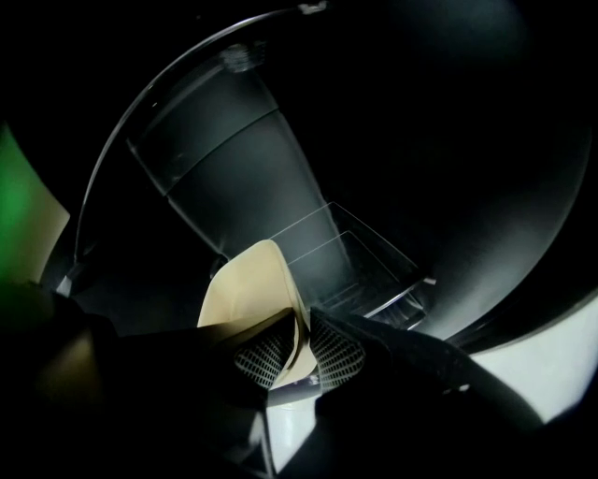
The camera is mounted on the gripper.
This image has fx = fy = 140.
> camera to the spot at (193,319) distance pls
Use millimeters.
203 mm
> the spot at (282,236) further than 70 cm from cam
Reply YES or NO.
NO
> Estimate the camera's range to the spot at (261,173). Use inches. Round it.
9 in
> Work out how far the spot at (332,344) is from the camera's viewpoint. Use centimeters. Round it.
7 cm
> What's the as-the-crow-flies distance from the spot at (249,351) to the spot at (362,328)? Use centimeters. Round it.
6 cm
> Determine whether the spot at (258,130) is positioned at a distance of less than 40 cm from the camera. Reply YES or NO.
YES
